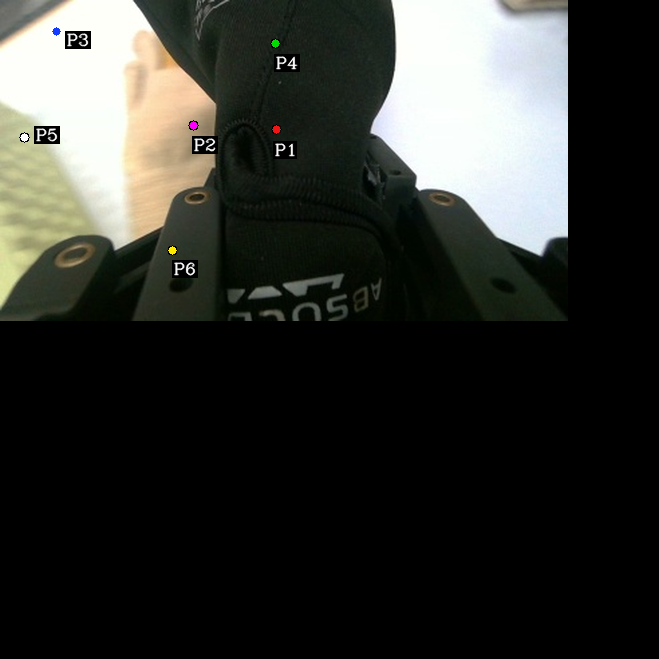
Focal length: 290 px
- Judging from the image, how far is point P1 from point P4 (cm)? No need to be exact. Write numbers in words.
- two centimetres
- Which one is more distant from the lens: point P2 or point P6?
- point P2
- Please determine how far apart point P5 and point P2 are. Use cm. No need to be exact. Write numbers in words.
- thirteen centimetres
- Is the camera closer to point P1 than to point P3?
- yes
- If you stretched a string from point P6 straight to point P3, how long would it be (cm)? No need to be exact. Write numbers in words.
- thirty-two centimetres
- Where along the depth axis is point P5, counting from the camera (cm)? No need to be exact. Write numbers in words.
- twenty-one centimetres
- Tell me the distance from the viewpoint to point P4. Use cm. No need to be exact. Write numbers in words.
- eight centimetres
